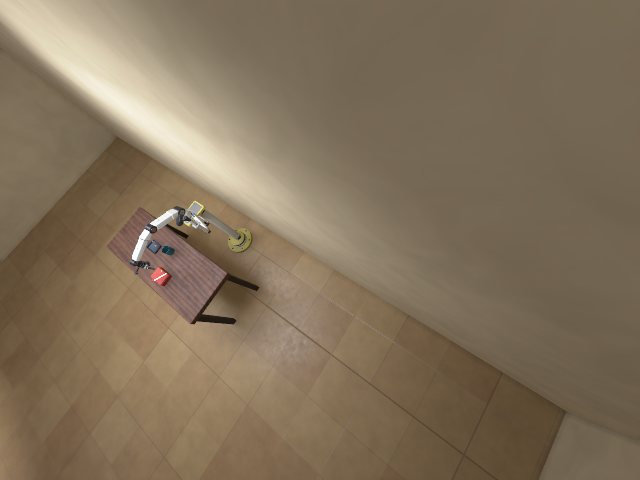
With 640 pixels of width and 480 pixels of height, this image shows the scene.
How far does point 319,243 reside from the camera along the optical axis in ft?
7.579

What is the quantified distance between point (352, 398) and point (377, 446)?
1.531 ft

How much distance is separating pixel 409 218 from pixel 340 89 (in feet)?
1.596

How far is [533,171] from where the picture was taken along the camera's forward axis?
0.454m

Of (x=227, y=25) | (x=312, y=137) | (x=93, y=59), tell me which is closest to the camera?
(x=227, y=25)

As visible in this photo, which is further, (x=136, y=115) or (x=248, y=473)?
(x=248, y=473)

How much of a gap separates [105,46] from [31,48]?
206.1cm

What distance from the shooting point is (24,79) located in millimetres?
3869

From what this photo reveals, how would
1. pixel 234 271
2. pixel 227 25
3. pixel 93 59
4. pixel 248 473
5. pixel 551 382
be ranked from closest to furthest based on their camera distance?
pixel 227 25, pixel 93 59, pixel 551 382, pixel 248 473, pixel 234 271

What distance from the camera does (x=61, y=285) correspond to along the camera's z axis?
13.631ft

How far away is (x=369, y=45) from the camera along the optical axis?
0.429 metres

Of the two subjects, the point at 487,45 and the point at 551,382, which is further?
the point at 551,382

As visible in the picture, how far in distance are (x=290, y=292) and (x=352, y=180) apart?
263.1cm

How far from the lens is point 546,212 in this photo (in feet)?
1.692

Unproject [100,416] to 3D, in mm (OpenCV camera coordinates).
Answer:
(-2771, 2228, 3287)

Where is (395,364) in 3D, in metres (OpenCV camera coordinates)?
(0.811, 1.338, 2.799)

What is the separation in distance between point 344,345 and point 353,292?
609 millimetres

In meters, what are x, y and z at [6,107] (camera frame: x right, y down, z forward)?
(-4.640, -1.961, 3.854)

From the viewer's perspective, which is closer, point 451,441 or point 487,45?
point 487,45

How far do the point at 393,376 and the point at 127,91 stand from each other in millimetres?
3290

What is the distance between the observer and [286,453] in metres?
2.730

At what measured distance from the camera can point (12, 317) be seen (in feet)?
13.589

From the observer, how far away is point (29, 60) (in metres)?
2.990
